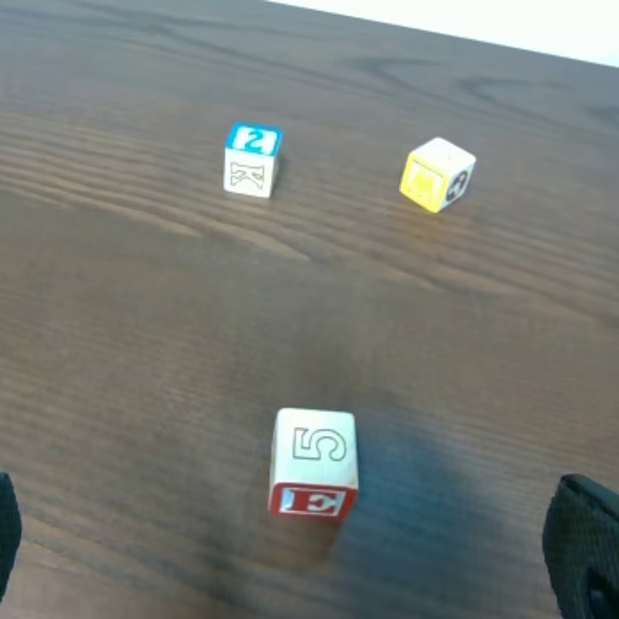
(1) Where along the depth axis is the cube at (314, 476), counting from the camera? (Unit: centimetres)
Solution: approx. 20.1 centimeters
(2) Tell me the distance from the camera to the yellow block. (Unit: centimetres)
Solution: approx. 35.0 centimeters
(3) Looking at the cube at (314, 476), how wide is it? (Unit: centimetres)
Solution: approx. 3.0 centimeters
